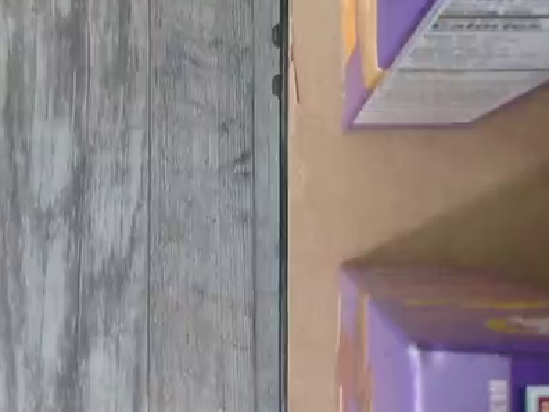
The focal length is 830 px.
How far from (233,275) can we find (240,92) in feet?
0.27

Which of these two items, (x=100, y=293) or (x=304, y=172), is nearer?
(x=304, y=172)

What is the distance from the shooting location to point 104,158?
0.38 meters

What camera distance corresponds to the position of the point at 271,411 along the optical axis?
14.98 inches

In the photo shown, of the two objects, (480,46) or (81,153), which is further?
(81,153)

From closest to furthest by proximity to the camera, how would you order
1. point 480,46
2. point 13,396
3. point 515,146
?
point 480,46
point 515,146
point 13,396

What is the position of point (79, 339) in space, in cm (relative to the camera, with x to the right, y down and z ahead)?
(-8.6, 5.9, 38.1)

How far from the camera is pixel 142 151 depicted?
38.3 cm

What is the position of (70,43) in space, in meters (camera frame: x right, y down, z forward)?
(-0.092, -0.073, 0.383)

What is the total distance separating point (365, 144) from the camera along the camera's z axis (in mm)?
312

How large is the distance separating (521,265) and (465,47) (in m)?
0.17

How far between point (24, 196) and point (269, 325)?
12.4 cm

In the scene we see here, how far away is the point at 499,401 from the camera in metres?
0.12

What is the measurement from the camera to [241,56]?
383 millimetres

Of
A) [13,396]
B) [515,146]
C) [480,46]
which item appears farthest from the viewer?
[13,396]

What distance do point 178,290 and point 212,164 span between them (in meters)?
0.06

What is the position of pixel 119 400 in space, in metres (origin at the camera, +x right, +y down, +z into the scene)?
(-0.068, 0.086, 0.381)

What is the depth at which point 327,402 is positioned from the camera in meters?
0.31

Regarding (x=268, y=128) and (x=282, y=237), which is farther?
(x=268, y=128)

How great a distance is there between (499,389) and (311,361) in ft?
0.66

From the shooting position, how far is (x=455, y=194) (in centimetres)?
31.0

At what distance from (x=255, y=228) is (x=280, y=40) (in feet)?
0.31

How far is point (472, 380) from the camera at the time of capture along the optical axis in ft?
0.38
